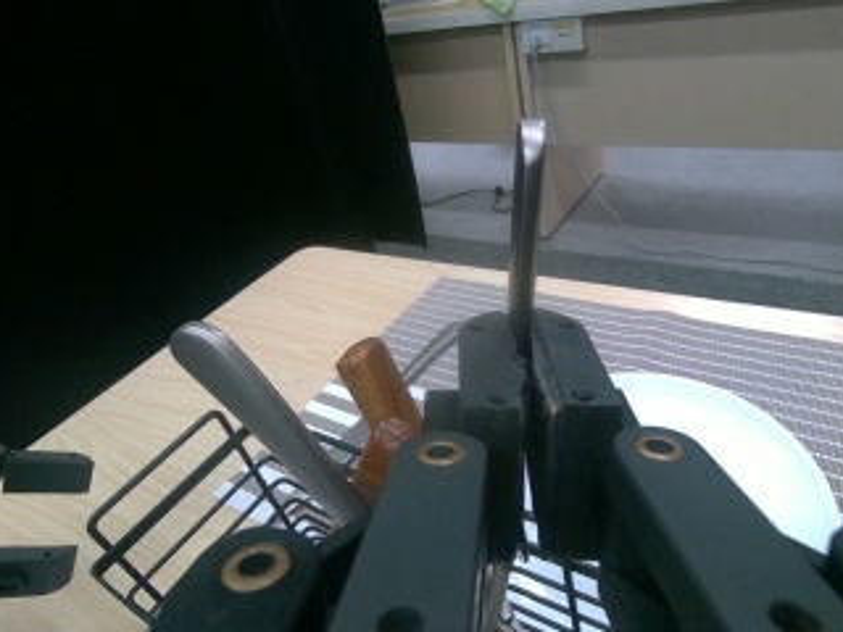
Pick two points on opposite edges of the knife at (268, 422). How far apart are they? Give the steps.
Real size ≈ 1.1 cm
Edge pixels: (256, 435), (286, 406)
Size in pixels = √((286 − 256)² + (435 − 406)²) = 42 px
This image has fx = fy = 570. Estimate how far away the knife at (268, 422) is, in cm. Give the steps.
Distance = focal length × real size / size in pixels = 570 × 1.1 / 42 = 14.9 cm
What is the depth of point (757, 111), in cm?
140.3
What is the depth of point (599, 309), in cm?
50.1
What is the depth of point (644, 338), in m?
0.46
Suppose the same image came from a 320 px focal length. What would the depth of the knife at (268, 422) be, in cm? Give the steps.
Distance = focal length × real size / size in pixels = 320 × 1.1 / 42 = 8.4 cm
